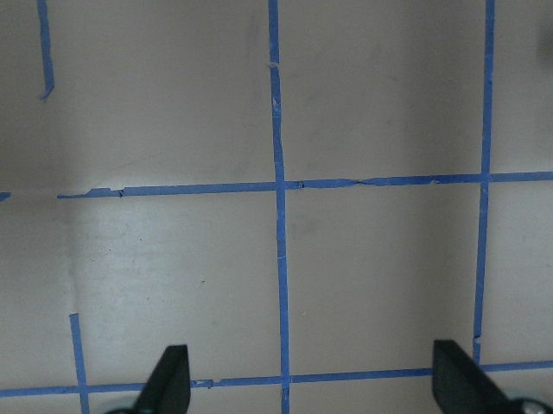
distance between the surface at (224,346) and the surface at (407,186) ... 28.7 cm
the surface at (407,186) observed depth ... 46.1 cm
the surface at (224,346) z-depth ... 48.2 cm
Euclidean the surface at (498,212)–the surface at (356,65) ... 23.8 cm
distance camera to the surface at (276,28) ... 43.0 cm
